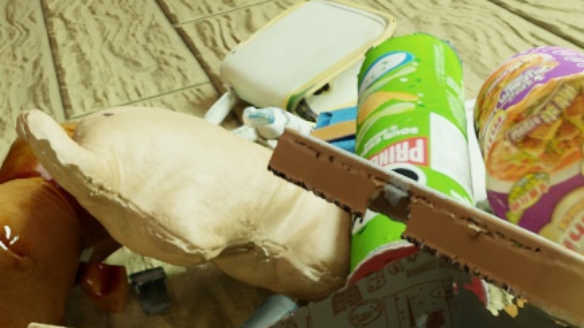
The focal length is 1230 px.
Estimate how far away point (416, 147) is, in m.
0.68
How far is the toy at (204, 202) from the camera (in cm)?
69.6
